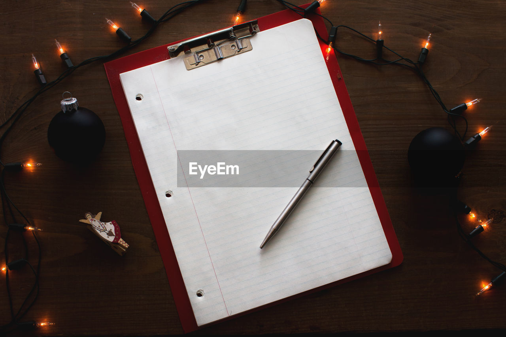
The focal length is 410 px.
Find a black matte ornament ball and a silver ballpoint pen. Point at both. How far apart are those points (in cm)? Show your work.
Black matte ornament ball: pixel (76, 133), depth ~ 40.5 cm
Silver ballpoint pen: pixel (303, 189), depth ~ 44.3 cm
Difference across the image ~ 23.5 cm
Depth difference = 44.3 - 40.5 = 3.8 cm
Distance = sqrt(difference across the image**2 + depth difference**2) = sqrt(23.5**2 + 3.8**2) = 23.8 cm
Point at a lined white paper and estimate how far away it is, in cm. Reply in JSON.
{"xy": [244, 216], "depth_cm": 44.6}
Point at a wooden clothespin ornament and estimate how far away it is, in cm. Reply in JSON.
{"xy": [106, 232], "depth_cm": 43.1}
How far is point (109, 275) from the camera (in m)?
0.45
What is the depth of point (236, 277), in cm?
44.0
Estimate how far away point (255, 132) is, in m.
0.45
